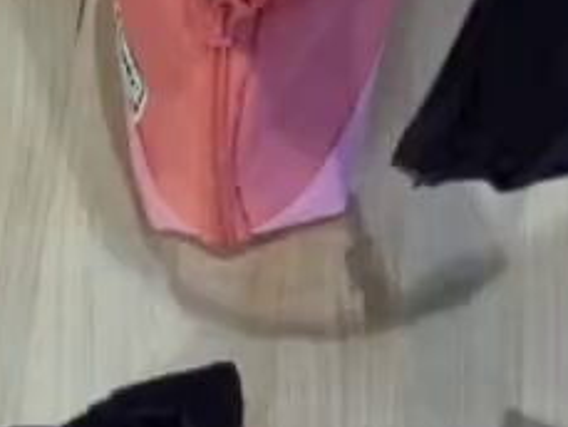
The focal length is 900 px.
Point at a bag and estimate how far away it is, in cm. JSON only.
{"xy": [249, 55], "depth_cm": 26.7}
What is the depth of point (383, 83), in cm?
35.9
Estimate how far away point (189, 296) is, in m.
0.342
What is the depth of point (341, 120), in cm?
31.5
